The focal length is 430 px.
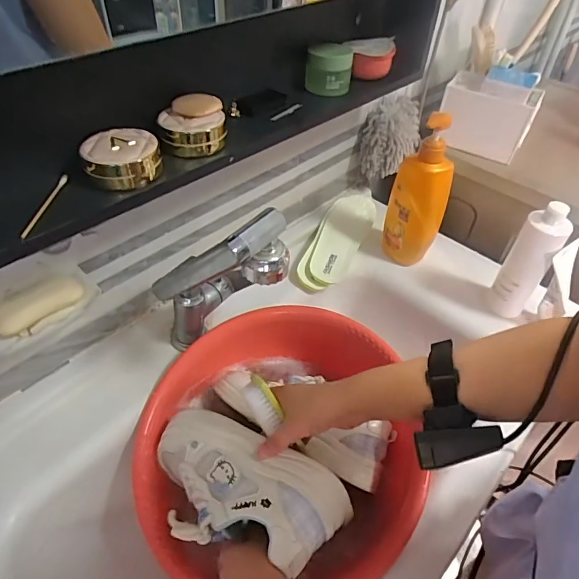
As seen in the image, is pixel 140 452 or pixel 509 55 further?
pixel 509 55

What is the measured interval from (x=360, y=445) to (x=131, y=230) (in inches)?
15.87

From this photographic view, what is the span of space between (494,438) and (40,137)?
1.671ft

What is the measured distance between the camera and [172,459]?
520 mm

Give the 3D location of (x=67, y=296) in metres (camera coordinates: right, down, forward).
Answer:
(-0.245, 0.007, 0.474)

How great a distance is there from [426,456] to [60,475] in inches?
17.35

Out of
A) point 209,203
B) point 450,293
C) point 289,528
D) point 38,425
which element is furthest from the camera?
point 450,293

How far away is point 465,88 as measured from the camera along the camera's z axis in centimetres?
78.8

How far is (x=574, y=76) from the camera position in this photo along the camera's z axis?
1.759 meters

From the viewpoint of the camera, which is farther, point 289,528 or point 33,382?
point 33,382

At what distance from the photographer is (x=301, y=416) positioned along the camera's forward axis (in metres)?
0.441

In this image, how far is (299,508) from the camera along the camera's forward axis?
42.1cm

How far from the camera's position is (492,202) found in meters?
0.836

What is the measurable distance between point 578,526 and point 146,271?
0.542 m

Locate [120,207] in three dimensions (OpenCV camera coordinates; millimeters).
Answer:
(-163, -79, 414)

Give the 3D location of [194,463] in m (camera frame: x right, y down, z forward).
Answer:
(-0.108, 0.198, 0.489)

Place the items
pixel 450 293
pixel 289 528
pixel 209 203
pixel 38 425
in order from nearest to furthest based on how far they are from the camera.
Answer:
pixel 289 528 → pixel 38 425 → pixel 209 203 → pixel 450 293

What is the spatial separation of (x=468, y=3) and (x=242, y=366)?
873mm

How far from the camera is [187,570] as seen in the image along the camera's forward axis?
0.468m

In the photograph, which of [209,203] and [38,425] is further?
[209,203]

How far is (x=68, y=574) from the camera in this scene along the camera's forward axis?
473 millimetres

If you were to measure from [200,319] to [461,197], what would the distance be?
577 mm

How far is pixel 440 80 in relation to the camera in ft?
3.246
